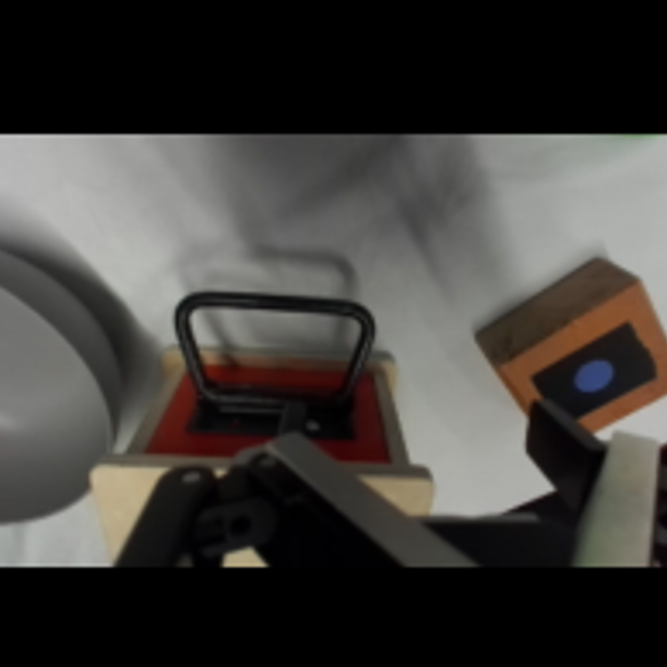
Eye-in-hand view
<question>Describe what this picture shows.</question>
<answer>A robot gripper reaches over a pale surface toward a wooden box with a red panel and a black metal handle, with a rounded grey object on the left and an orange-brown block with a blue spot on the right.</answer>
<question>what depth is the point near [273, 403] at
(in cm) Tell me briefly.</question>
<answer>Roughly 22.4 cm from the viewpoint.</answer>
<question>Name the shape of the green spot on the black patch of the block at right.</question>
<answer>The spot is blue, an oval.</answer>
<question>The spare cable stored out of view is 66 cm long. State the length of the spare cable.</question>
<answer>The spare cable is 66 cm long.</answer>
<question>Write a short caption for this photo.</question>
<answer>Gripper above a box with a black handle</answer>
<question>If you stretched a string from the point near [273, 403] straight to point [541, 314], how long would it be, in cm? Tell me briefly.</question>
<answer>roughly 16.9 cm</answer>
